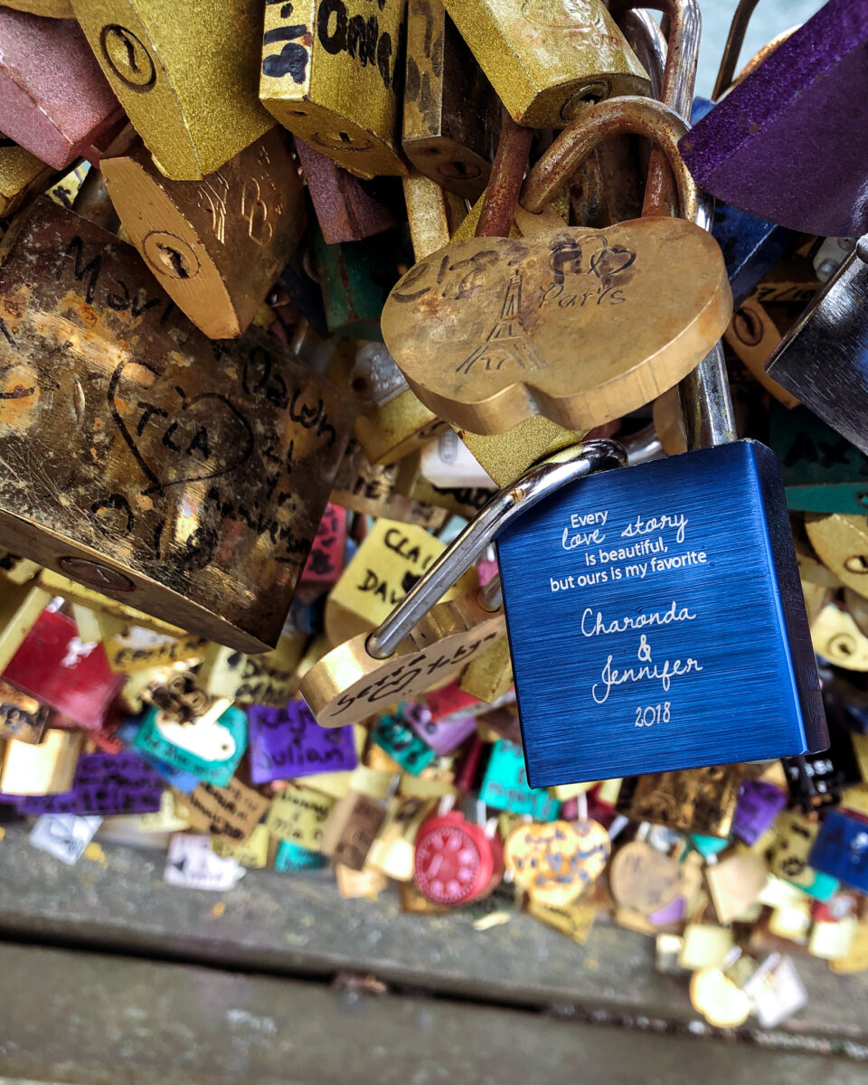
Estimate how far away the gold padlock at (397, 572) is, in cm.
27.2
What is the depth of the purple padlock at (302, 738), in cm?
36.1
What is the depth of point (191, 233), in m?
0.162
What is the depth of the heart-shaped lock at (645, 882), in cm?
44.7
